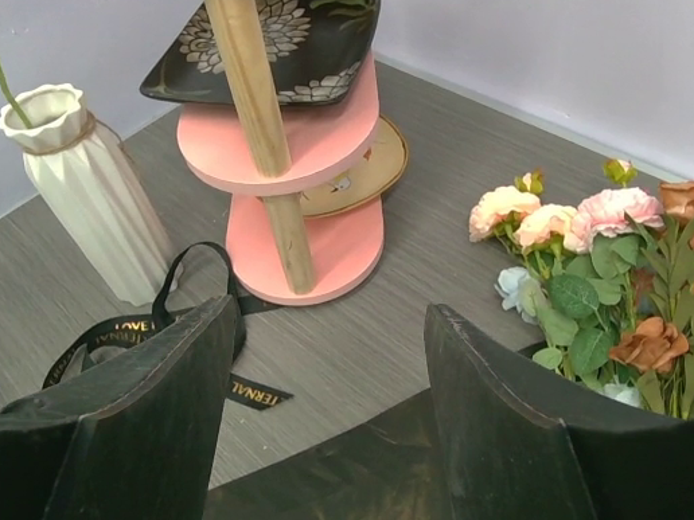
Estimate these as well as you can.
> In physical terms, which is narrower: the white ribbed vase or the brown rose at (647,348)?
brown rose
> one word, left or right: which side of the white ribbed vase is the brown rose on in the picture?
right
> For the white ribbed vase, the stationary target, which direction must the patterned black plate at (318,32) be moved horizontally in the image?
left
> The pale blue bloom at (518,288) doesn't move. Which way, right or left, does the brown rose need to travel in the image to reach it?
left
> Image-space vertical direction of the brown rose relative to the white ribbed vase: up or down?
down
